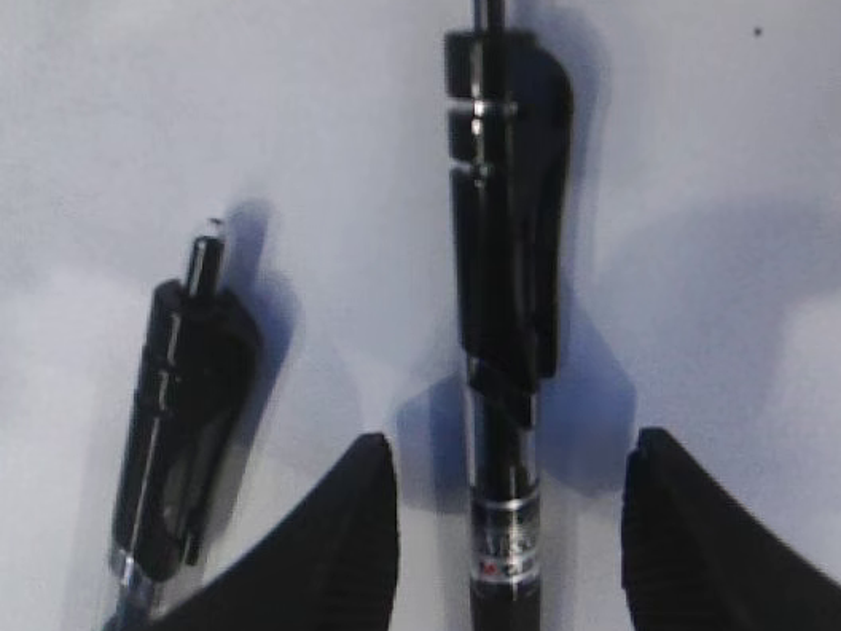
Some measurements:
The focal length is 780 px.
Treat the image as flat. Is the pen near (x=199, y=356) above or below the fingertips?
In the image, the pen near (x=199, y=356) is above the fingertips.
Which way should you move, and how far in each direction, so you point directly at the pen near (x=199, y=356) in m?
The end effector points straight at the pen near (x=199, y=356) after shifting 0.043 m left and 0.019 m up.
